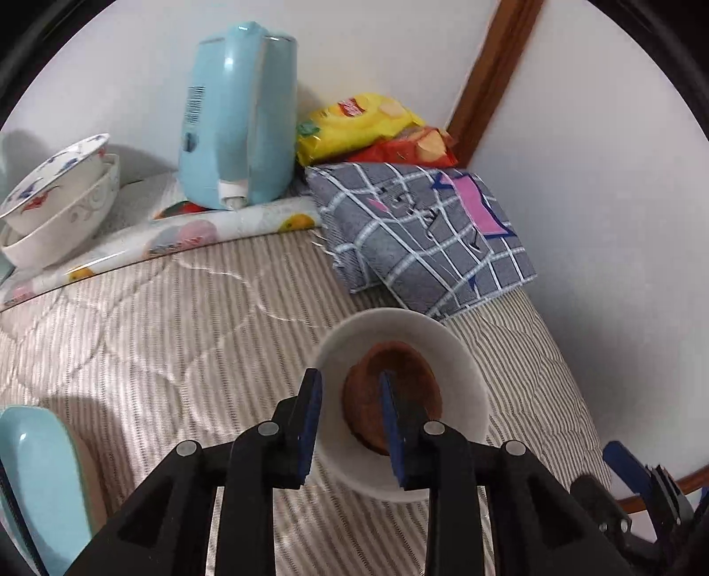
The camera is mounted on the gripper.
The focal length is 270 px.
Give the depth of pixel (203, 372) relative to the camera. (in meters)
Approximately 0.183 m

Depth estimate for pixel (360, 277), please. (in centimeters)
Approximately 25.1 cm

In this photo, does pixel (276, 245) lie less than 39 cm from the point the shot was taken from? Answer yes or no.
Yes

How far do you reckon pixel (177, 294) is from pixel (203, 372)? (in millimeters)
Approximately 80 mm

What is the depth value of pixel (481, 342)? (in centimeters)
Approximately 26.6 cm

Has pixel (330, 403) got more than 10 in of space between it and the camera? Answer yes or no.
No

